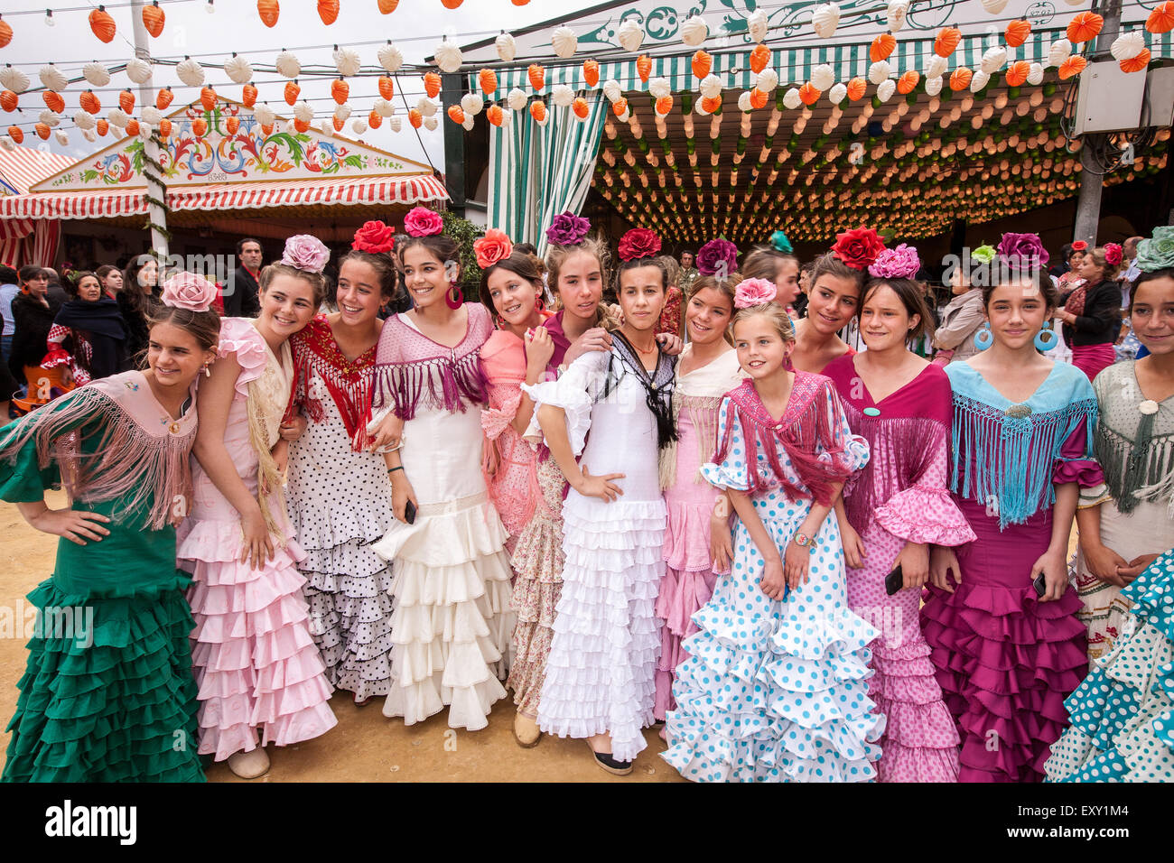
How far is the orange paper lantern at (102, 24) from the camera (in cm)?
421.1
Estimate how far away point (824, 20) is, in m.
4.754
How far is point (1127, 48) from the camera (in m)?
4.816
